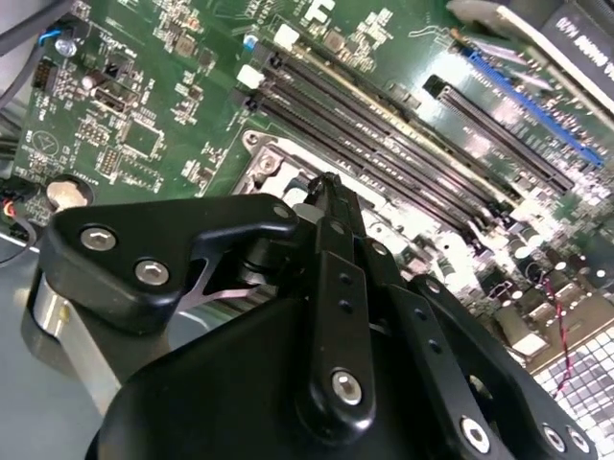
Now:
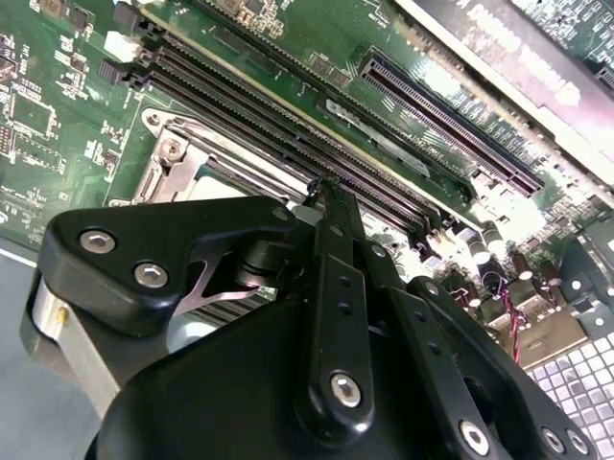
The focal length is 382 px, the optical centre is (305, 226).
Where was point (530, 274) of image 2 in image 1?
[564, 264]
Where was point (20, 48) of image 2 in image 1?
[147, 82]
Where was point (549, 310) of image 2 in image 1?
[581, 297]
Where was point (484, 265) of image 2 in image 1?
[524, 259]
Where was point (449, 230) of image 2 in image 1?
[501, 227]
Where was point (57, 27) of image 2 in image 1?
[183, 64]
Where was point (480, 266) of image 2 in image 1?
[520, 261]
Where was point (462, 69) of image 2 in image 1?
[566, 80]
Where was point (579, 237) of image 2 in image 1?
[601, 230]
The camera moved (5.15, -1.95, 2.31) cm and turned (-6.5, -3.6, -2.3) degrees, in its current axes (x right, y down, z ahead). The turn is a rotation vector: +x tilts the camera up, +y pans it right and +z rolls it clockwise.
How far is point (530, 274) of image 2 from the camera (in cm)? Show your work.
Match in image 1: (564, 264)
Lens distortion: small
With the camera's turn undone = (564, 264) rotated by (6.5, 3.6, 2.3) degrees = (598, 233)
Parallax in x = 598 - 530 = 68 px
Pixels from centre = 598 - 305 = 293 px
Depth = (focal length · move right - pixels from centre · move ahead) / parallax = (382 · 5.15 - 293 · 2.31) / 68 = (1967.3 - 676.83) / 68 = 1290.47 / 68 = 19.0 cm
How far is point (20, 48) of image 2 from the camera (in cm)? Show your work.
Match in image 1: (147, 82)
Lens distortion: small
With the camera's turn undone = (147, 82) rotated by (6.5, 3.6, 2.3) degrees = (174, 28)
Parallax in x = 174 - 20 = 154 px
Pixels from centre = 174 - 305 = -131 px
Depth = (focal length · move right - pixels from centre · move ahead) / parallax = (382 · 5.15 - (-131) · 2.31) / 154 = (1967.3 - (-302.61)) / 154 = 2269.91 / 154 = 14.7 cm
